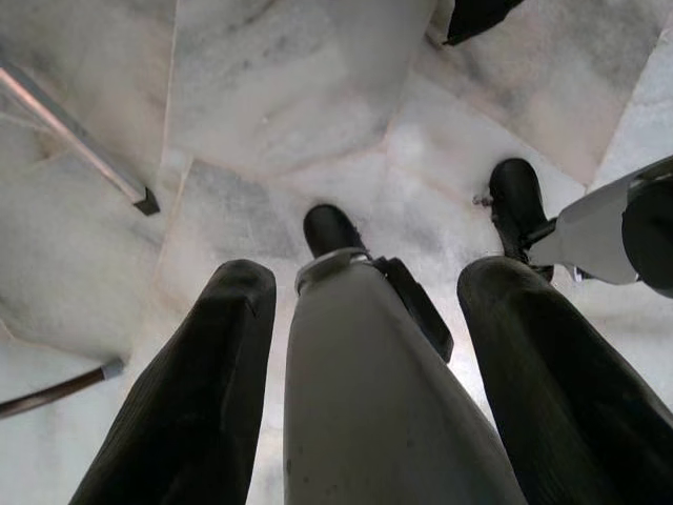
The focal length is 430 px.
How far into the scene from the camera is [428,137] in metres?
0.607

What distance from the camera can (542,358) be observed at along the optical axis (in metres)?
0.067

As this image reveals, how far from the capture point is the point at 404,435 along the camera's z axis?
0.327 feet

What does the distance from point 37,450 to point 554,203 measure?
87.4 cm

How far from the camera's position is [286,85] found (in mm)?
591

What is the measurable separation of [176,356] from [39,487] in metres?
0.828

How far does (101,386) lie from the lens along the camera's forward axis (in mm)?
644

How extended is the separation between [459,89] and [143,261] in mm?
517

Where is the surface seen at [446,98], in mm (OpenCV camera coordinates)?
(149, -218, 600)

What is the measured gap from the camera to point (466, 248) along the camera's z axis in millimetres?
633

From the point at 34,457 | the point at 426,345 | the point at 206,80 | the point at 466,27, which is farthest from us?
the point at 34,457

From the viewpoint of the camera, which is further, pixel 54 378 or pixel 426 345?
pixel 54 378

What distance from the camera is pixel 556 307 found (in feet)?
0.243

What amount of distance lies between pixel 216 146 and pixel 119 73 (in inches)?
6.42

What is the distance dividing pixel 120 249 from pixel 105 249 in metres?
0.021

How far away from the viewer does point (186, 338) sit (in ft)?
0.223

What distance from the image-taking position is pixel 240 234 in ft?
2.029

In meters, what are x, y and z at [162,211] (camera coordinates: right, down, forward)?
(-0.257, -0.058, 0.611)

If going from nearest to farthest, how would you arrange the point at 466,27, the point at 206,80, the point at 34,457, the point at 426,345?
the point at 426,345, the point at 466,27, the point at 206,80, the point at 34,457

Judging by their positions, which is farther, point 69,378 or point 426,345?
point 69,378

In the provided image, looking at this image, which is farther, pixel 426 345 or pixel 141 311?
pixel 141 311

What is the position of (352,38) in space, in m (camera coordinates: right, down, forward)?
(0.016, -0.296, 0.585)

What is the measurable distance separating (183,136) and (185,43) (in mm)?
124
